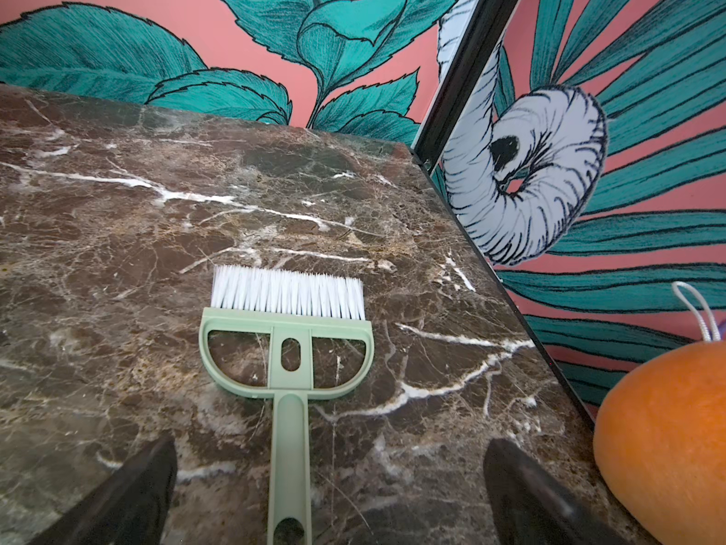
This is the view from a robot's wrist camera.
(1) State whether the pale green brush at (288,357) lies to the right or left of the orange plush toy at (693,423) as seen in the image.
Solution: left
(2) Would the fingertips end up short of the orange plush toy at (693,423) if the gripper moved forward exactly 2 cm? Return a boolean.
Solution: true
